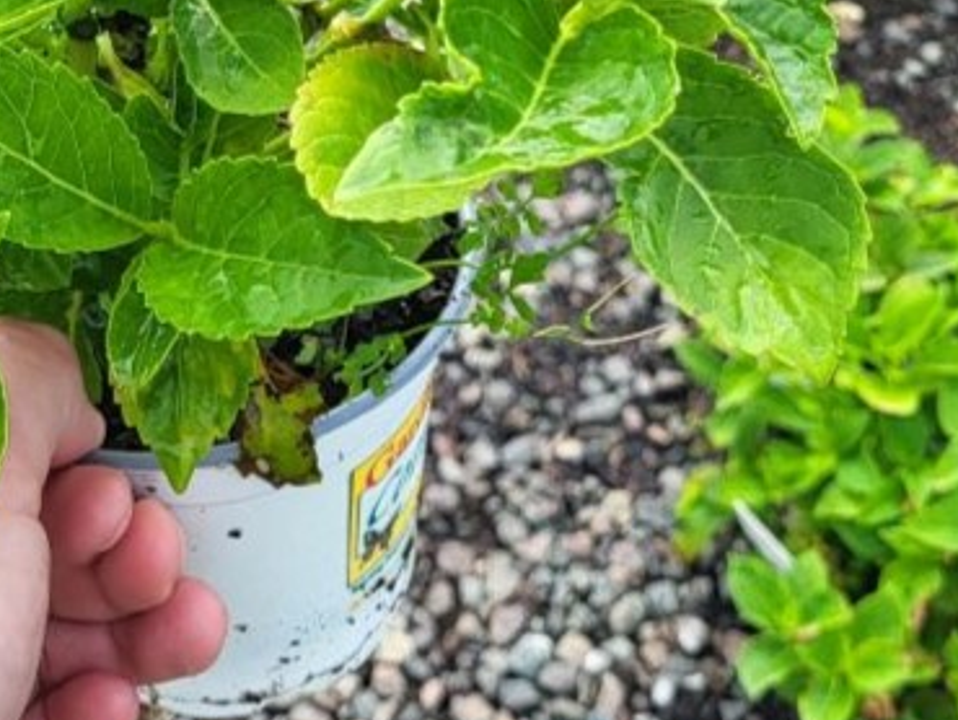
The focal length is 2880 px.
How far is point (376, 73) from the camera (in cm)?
64.5
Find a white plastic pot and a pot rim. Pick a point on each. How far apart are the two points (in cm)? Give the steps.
White plastic pot: pixel (304, 542), depth: about 80.8 cm
Pot rim: pixel (350, 405), depth: about 74.7 cm
Gap across the image: about 4.9 cm
Depth gap = 80.8 - 74.7 = 6.1 cm
Total distance = sqrt(gap across the image^2 + depth gap^2) = sqrt(4.9^2 + 6.1^2) = 7.8 cm
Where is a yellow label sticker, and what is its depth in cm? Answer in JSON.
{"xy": [387, 495], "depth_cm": 82.6}
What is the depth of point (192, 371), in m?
0.69
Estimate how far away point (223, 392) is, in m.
0.69
